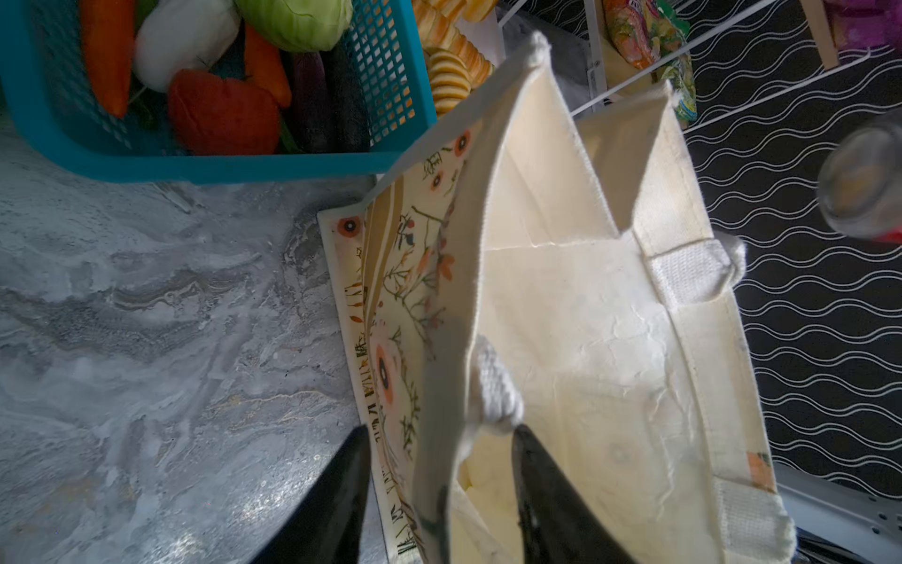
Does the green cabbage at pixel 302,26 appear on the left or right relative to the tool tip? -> Left, as far as I can tell.
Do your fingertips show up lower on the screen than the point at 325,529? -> No.
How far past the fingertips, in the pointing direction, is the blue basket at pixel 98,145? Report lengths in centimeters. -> 13.7 centimeters.
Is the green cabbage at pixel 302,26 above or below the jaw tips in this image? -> The green cabbage at pixel 302,26 appears above the jaw tips in the image.
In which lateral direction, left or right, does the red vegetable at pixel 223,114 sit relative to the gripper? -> Hmm, left.
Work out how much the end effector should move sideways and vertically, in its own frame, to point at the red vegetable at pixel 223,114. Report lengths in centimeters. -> To line the gripper up with the red vegetable at pixel 223,114 in its own frame, it should move 15.9 centimeters to the left and 7.5 centimeters up.
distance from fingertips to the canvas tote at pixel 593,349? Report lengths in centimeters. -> The fingertips are 16.4 centimeters from the canvas tote at pixel 593,349.
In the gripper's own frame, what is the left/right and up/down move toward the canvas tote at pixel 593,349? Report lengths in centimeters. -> The sideways and vertical offset from the gripper's axis to the canvas tote at pixel 593,349 is 10.7 centimeters to the right and 6.1 centimeters down.
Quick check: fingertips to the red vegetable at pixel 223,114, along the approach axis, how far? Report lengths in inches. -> The red vegetable at pixel 223,114: 7.7 inches.
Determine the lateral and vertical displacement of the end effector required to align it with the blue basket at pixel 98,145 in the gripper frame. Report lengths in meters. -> The in-plane displacement from the gripper axis to the blue basket at pixel 98,145 amounts to 0.202 meters to the left and 0.062 meters up.
